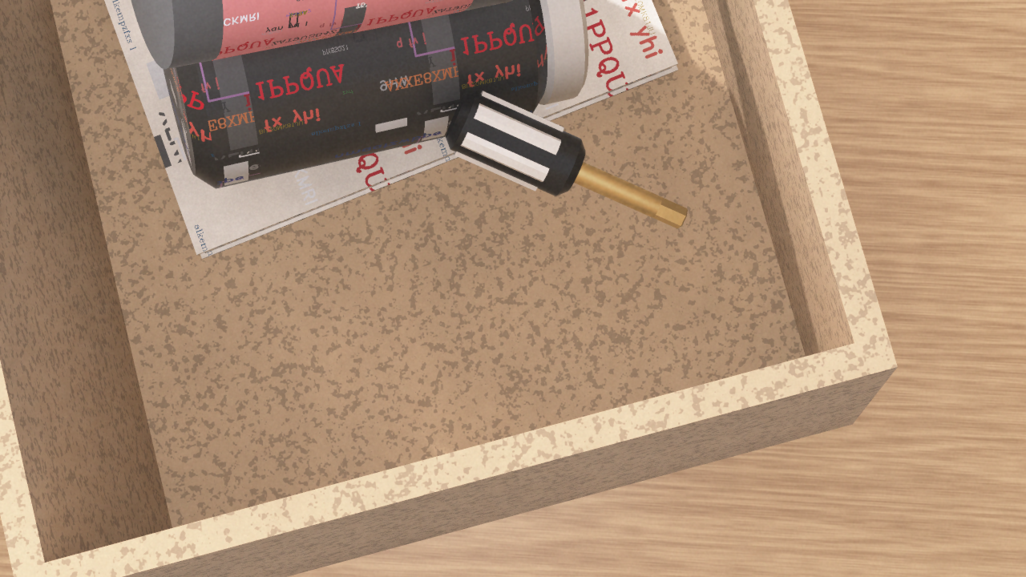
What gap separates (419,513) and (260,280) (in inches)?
6.44

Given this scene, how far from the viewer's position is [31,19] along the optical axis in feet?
2.522

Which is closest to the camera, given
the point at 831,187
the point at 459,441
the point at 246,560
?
the point at 831,187

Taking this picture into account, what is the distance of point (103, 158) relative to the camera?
2.610 feet

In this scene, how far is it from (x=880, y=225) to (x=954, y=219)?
0.088 ft

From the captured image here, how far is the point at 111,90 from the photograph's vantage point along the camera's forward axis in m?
0.800

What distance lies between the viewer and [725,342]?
30.09 inches

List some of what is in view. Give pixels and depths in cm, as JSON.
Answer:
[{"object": "screwdriver", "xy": [541, 155], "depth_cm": 69.7}]

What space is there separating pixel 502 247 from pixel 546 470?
0.558 ft

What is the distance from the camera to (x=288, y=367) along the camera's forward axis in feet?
2.548

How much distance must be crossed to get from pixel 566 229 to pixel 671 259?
4.0 cm

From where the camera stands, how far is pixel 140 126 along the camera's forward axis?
2.613ft

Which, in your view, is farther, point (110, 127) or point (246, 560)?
point (110, 127)

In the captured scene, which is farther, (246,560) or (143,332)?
(143,332)

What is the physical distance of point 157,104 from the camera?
78.7cm

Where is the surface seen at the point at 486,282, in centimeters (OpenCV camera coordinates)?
(-1.0, -0.2, 77.5)

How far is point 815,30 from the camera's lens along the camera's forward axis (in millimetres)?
783

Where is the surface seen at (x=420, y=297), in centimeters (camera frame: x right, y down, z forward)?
(-3.4, 0.3, 77.7)
